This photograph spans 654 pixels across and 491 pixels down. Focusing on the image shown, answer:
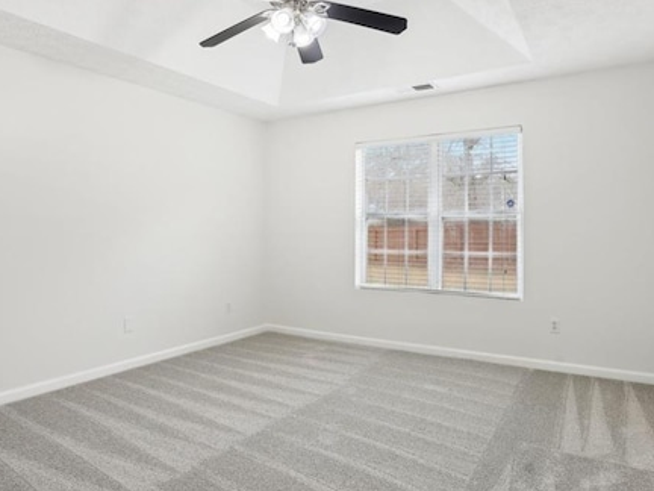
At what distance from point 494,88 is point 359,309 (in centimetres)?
259

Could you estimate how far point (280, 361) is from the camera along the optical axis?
15.1 ft

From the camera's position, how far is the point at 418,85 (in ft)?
14.6

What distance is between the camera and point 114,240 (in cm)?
420

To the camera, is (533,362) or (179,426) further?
(533,362)

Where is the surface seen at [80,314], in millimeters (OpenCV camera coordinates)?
(-2037, 567, 3955)

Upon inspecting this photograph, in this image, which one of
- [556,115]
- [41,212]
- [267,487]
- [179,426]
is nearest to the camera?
[267,487]

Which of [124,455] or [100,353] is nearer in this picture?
[124,455]

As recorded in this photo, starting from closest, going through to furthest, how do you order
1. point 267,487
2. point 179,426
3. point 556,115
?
point 267,487
point 179,426
point 556,115

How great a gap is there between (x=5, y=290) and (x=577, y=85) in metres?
4.85

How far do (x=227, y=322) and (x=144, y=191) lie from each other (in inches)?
70.0

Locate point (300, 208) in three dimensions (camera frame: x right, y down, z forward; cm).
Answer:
(-32, -44, 568)

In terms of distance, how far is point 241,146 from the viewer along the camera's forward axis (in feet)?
18.2

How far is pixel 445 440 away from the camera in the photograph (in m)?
2.95

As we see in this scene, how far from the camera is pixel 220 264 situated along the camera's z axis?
5.33m

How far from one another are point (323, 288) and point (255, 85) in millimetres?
2329

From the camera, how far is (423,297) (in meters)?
4.98

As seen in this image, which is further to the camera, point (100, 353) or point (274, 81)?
point (274, 81)

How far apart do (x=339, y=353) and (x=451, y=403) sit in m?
1.56

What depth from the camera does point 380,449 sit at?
2818 millimetres

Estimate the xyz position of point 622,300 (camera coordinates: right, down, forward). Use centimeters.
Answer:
(242, 45, 412)

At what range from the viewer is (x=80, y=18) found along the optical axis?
10.3ft

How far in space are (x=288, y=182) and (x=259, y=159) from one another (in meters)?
0.46
